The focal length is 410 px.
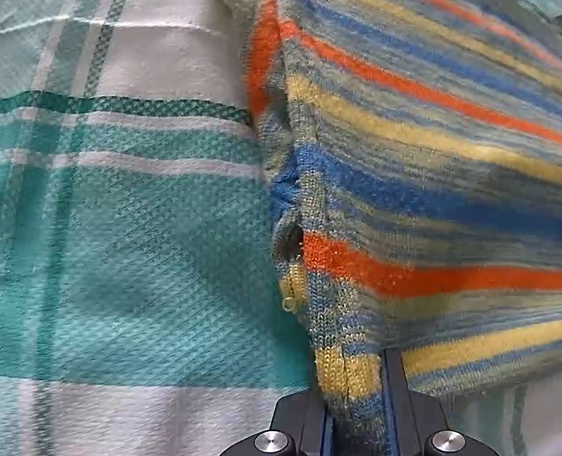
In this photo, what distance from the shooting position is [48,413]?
0.325ft

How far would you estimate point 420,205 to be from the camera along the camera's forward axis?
137 mm

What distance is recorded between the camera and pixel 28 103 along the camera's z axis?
130 mm

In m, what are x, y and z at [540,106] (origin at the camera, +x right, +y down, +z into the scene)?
(0.139, -0.071, 0.190)

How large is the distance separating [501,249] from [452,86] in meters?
0.077

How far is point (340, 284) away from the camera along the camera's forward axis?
0.373ft

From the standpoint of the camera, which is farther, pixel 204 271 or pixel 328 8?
pixel 328 8

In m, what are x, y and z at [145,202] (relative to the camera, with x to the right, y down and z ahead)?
(-0.044, -0.009, 0.131)

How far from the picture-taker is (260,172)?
143 mm

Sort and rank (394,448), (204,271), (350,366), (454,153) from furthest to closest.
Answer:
(454,153), (204,271), (350,366), (394,448)

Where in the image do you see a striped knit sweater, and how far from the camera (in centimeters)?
(461, 133), 15.6 centimeters

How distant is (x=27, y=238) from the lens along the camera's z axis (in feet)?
0.390

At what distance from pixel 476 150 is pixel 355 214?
2.62 inches

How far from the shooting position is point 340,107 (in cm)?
13.9

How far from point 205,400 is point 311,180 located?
7.1cm

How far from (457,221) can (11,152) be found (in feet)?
0.539

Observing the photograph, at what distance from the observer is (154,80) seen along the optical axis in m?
0.143

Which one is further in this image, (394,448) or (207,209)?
(207,209)
